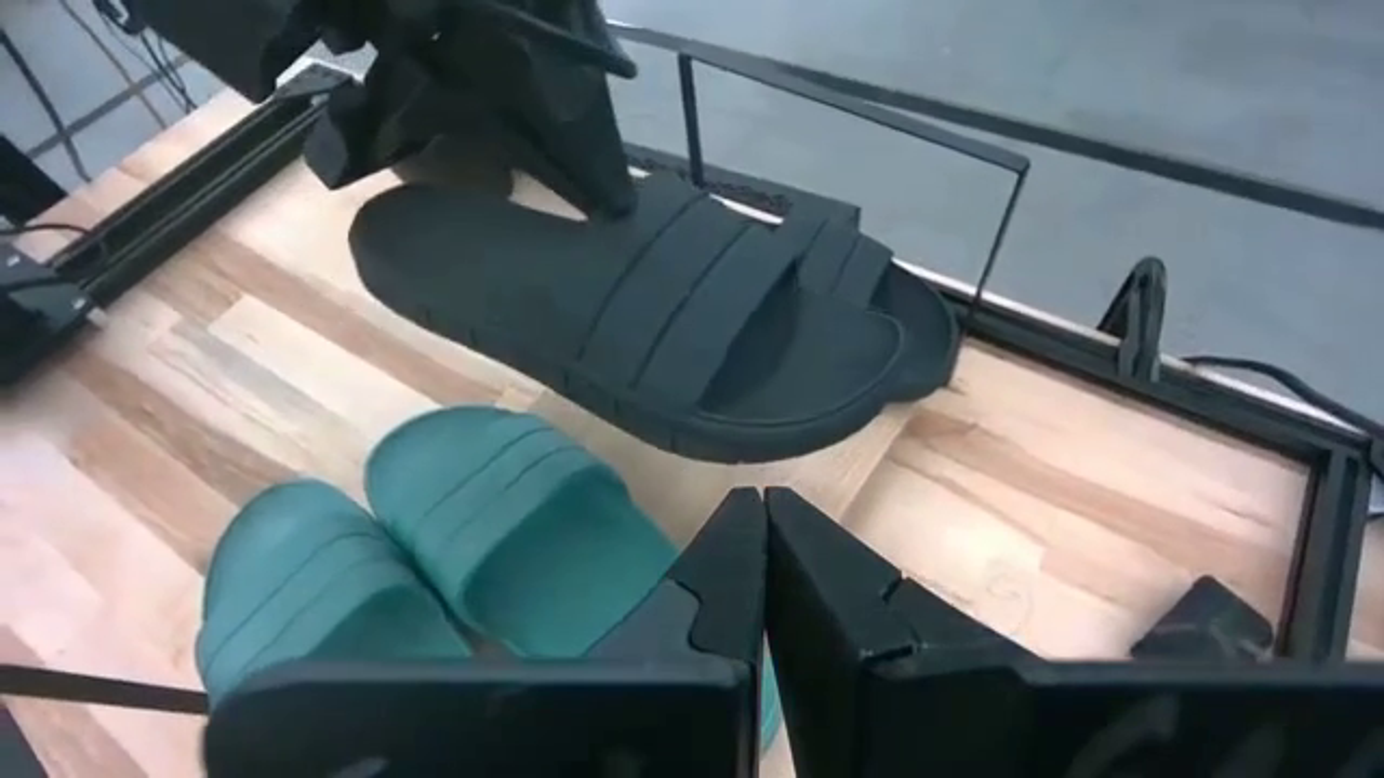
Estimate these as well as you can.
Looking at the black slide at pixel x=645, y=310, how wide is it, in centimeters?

9

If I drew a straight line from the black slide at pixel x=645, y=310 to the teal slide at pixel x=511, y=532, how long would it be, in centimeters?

14

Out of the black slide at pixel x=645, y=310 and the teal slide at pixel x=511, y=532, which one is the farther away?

teal slide

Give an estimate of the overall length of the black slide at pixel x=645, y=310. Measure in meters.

0.20

